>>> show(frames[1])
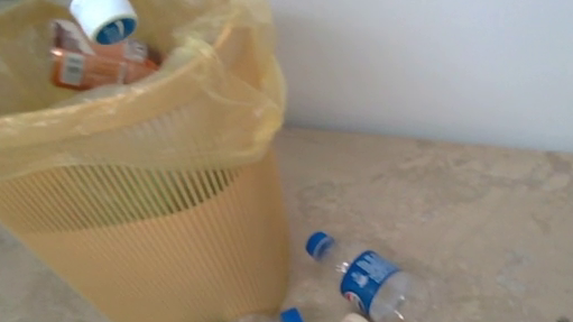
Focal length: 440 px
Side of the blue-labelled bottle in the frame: right.
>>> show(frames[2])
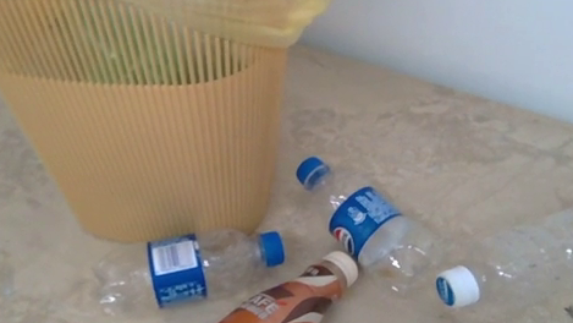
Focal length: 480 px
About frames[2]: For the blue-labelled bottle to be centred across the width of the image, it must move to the left.
